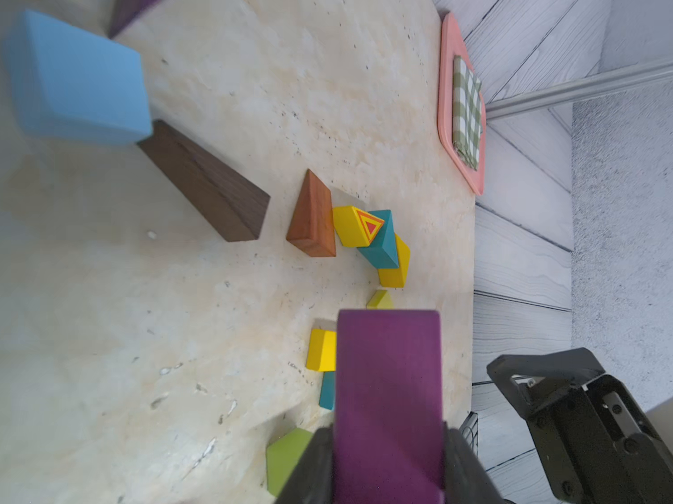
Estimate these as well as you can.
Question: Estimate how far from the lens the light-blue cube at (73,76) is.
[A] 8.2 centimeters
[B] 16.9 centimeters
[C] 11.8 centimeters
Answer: [C]

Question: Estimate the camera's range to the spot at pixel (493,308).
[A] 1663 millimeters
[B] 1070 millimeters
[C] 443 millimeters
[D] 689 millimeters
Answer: [D]

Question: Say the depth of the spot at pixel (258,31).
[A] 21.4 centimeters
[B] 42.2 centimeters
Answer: [A]

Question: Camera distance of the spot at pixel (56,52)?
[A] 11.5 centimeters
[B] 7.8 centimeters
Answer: [A]

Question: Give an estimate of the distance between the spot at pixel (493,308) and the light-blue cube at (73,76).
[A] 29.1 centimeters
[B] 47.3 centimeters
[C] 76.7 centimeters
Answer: [C]

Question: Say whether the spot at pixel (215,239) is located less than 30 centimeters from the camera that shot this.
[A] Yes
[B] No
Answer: [A]

